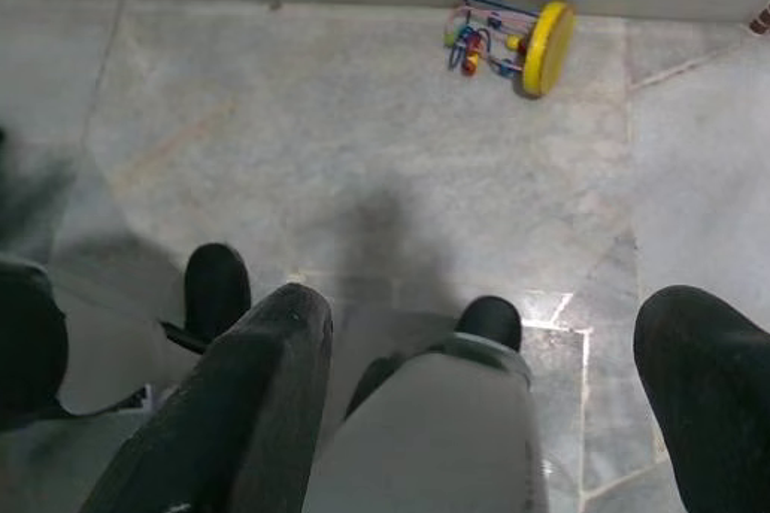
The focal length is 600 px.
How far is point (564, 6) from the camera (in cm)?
57.0
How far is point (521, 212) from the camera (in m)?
0.65
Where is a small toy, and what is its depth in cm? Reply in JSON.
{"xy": [534, 38], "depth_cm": 56.3}
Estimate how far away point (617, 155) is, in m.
0.64
